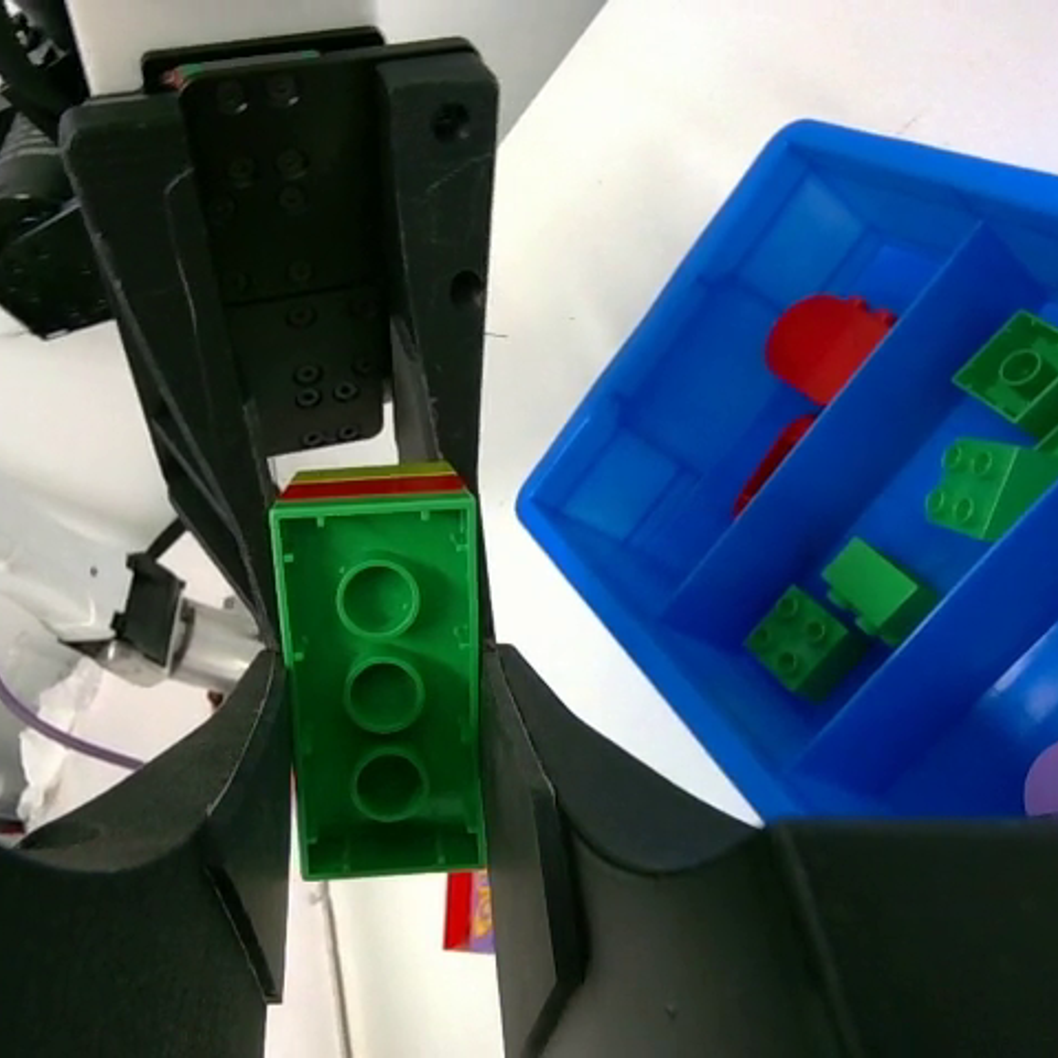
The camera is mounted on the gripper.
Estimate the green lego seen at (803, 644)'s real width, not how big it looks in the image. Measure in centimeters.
3.6cm or so.

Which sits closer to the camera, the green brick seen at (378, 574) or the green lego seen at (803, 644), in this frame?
The green brick sits closer.

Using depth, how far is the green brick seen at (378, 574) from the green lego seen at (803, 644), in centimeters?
My estimate is 25.5cm.

